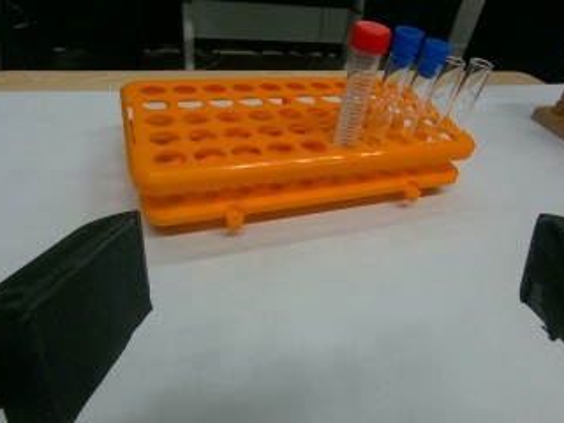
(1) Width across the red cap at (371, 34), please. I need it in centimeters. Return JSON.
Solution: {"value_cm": 2.1}
